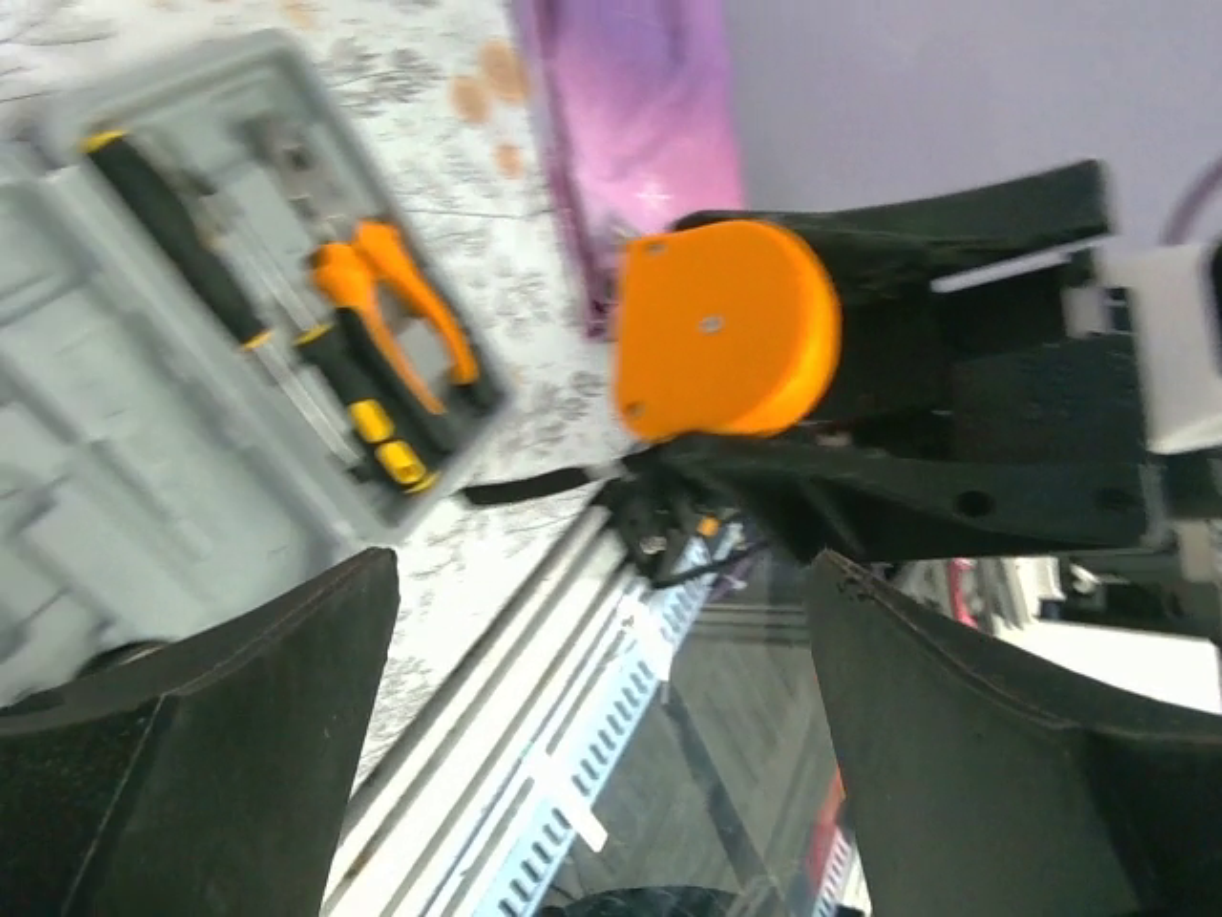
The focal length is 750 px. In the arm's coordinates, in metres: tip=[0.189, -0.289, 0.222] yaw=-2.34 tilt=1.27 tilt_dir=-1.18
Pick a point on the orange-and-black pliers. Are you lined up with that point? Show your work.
Orange-and-black pliers: at (361, 285)
Spot straight below the gripper: (183, 580)
Error right in the picture ≈ 0.057 m
Error up in the picture ≈ 0.131 m
Picture right, in the arm's axes = (cos(yaw), sin(yaw)) = (cos(-2.34), sin(-2.34)) = (-0.696, -0.718)
Picture up, in the arm's axes = (-sin(yaw), cos(yaw)) = (0.718, -0.696)
Move = error right × picture right + error up × picture up = 0.057 × (-0.696, -0.718) + 0.131 × (0.718, -0.696) = (0.054, -0.132) m
New position = tip + move = (0.189, -0.289) + (0.054, -0.132) = (0.243, -0.421) m
Distance to move = √(0.054² + (-0.132)²) = 0.143 m
Lined up (within 0.02 m)? 0.143 ≥ 0.02, so no
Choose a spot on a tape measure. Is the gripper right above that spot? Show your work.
Tape measure: at (726, 331)
Spot straight below the gripper: (183, 580)
Error right in the picture ≈ 0.041 m
Error up in the picture ≈ 0.059 m
Picture right, in the arm's axes = (cos(yaw), sin(yaw)) = (cos(-2.34), sin(-2.34)) = (-0.696, -0.718)
Picture up, in the arm's axes = (-sin(yaw), cos(yaw)) = (0.718, -0.696)
Move = error right × picture right + error up × picture up = 0.041 × (-0.696, -0.718) + 0.059 × (0.718, -0.696) = (0.014, -0.071) m
New position = tip + move = (0.189, -0.289) + (0.014, -0.071) = (0.203, -0.360) m
Distance to move = √(0.014² + (-0.071)²) = 0.072 m
Lined up (within 0.02 m)? 0.072 ≥ 0.02, so no
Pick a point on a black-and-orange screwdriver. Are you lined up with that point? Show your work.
Black-and-orange screwdriver: at (174, 218)
Spot straight below the gripper: (183, 580)
Error right in the picture ≈ -0.021 m
Error up in the picture ≈ 0.128 m
Picture right, in the arm's axes = (cos(yaw), sin(yaw)) = (cos(-2.34), sin(-2.34)) = (-0.696, -0.718)
Picture up, in the arm's axes = (-sin(yaw), cos(yaw)) = (0.718, -0.696)
Move = error right × picture right + error up × picture up = -0.021 × (-0.696, -0.718) + 0.128 × (0.718, -0.696) = (0.107, -0.074) m
New position = tip + move = (0.189, -0.289) + (0.107, -0.074) = (0.296, -0.363) m
Distance to move = √(0.107² + (-0.074)²) = 0.130 m
Lined up (within 0.02 m)? 0.130 ≥ 0.02, so no
